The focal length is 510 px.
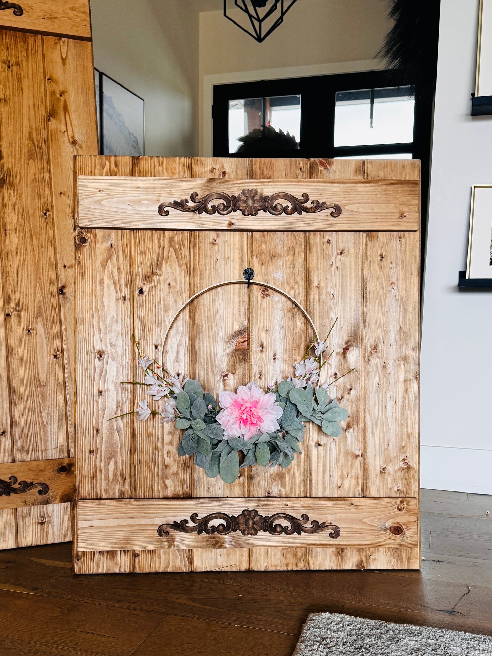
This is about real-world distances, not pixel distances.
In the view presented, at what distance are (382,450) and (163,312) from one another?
2.15 feet

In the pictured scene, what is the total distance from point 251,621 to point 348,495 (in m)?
0.39

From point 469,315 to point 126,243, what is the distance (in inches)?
47.8

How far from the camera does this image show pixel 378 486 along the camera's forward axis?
1.30 meters

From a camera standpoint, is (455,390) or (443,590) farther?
(455,390)

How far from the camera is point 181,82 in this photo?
3572 mm

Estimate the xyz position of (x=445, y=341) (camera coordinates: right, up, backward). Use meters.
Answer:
(0.71, -0.05, -1.83)

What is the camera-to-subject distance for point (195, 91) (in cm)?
381

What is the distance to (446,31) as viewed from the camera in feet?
5.82

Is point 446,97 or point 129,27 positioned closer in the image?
point 446,97

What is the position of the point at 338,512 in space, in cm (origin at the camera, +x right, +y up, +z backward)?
(23, -46, -128)

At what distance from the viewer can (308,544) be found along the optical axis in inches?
50.2

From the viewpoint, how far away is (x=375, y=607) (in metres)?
1.10

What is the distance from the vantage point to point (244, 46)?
372 cm

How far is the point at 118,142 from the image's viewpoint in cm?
276

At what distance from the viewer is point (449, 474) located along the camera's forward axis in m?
1.84

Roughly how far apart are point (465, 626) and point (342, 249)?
2.86 feet

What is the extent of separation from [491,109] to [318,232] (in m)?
0.89

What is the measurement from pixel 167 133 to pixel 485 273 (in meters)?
2.40

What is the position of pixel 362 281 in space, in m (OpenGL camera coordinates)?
(0.30, 0.12, -1.31)

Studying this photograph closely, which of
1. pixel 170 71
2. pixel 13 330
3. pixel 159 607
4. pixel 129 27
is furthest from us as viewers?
pixel 170 71

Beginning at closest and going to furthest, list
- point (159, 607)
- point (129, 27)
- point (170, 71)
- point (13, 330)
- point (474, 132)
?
point (159, 607) → point (13, 330) → point (474, 132) → point (129, 27) → point (170, 71)

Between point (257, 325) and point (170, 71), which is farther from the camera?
point (170, 71)
